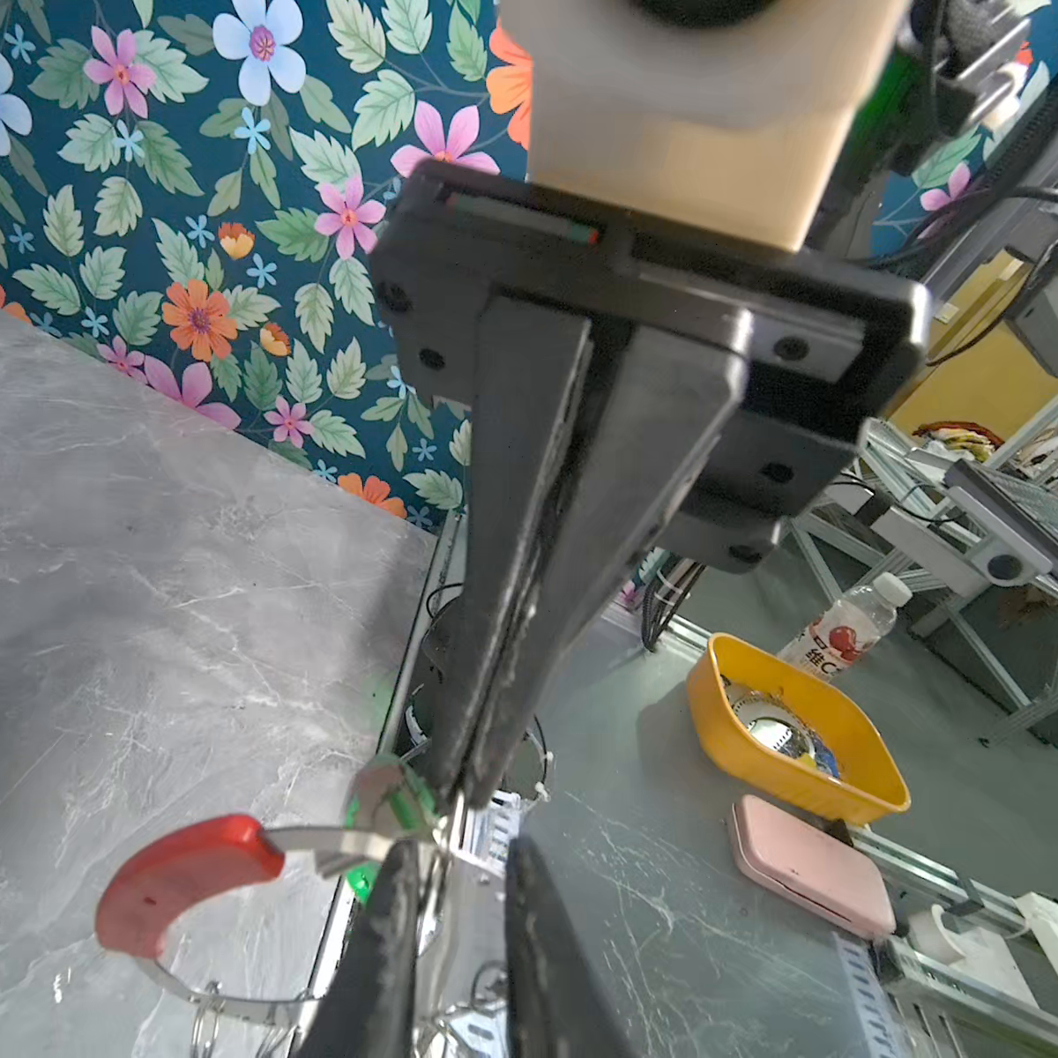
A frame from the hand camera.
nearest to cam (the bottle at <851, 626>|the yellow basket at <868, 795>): yellow basket
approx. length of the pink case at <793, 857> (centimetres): 17.3
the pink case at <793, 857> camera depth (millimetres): 559
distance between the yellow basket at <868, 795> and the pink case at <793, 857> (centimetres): 12.7
